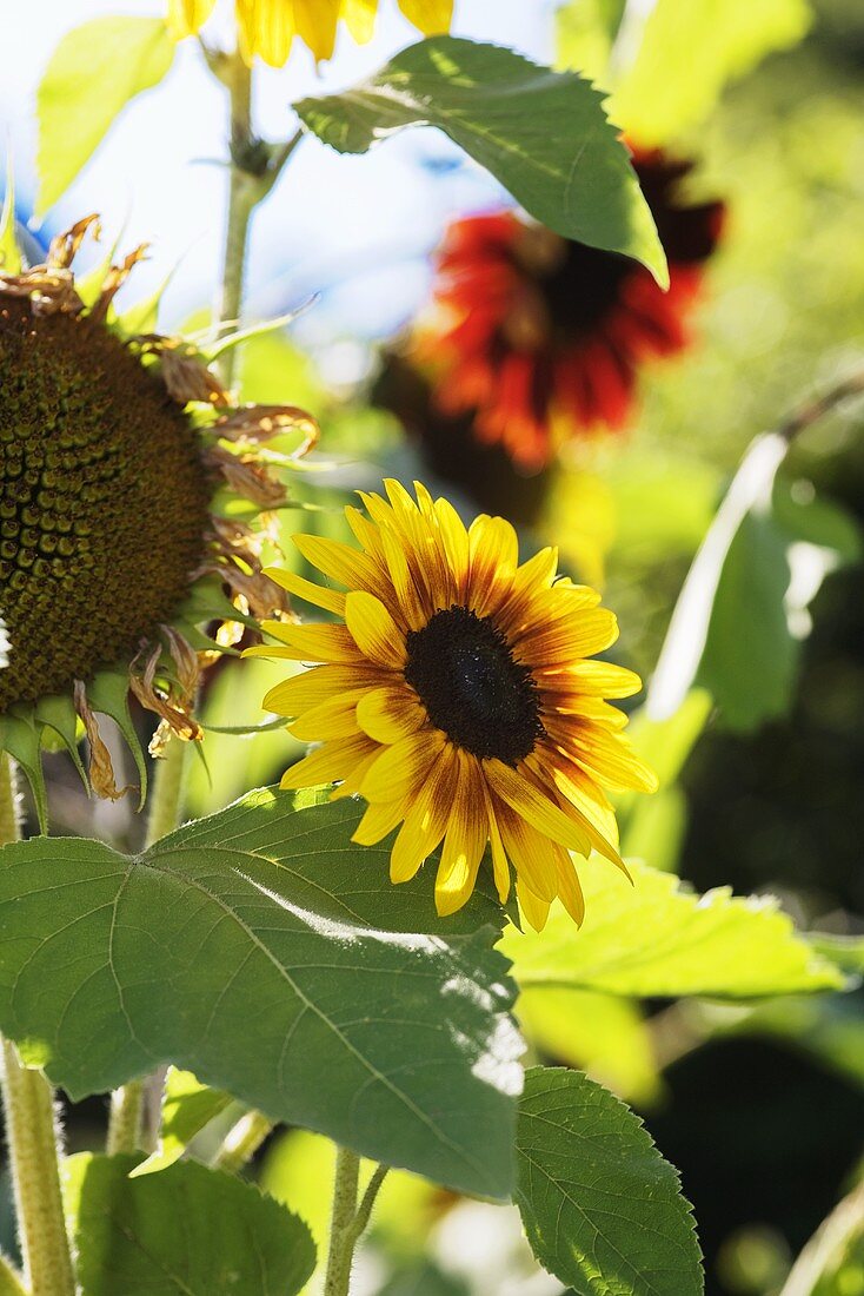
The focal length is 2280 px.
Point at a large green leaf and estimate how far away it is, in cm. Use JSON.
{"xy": [506, 134], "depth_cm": 71.0}
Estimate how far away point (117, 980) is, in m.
0.603
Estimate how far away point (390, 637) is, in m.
0.681
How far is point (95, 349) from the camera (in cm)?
71.9
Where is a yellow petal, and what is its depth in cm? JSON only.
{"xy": [462, 840], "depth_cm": 65.6}
